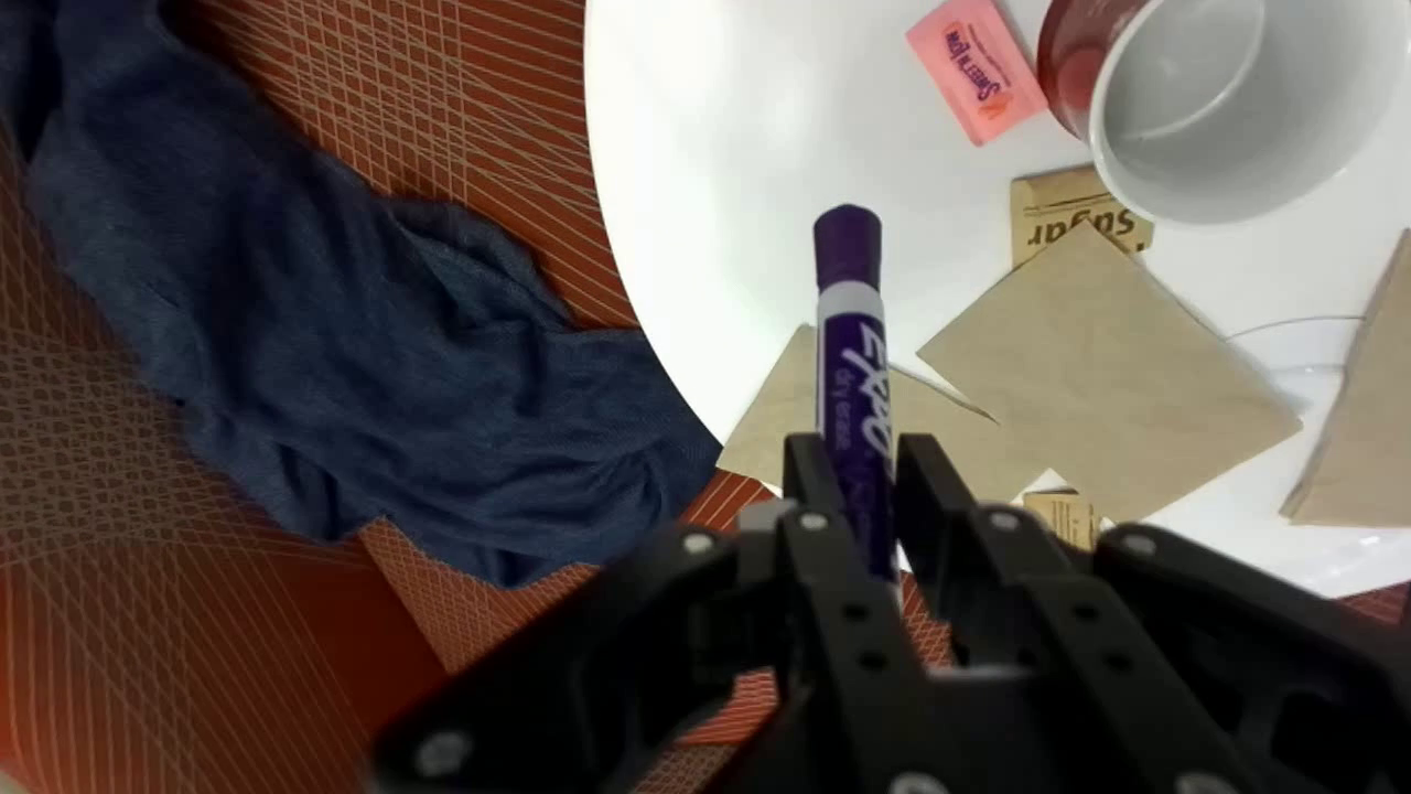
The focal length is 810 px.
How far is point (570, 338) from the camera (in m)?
0.752
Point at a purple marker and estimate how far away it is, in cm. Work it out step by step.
Position in the image: (854, 393)
Edge pixels: (817, 397), (888, 394)
Span in the image = √((888 − 817)² + (397 − 394)²) = 71 px
True span ≈ 1.6 cm
Depth = focal length × true span ÷ span in the image = 810 × 1.6 ÷ 71 = 18.3 cm
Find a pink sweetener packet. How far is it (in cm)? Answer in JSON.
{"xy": [962, 40], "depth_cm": 34.5}
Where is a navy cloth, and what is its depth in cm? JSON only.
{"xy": [340, 315], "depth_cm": 72.1}
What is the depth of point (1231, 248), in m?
0.385
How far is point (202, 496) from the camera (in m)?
0.804
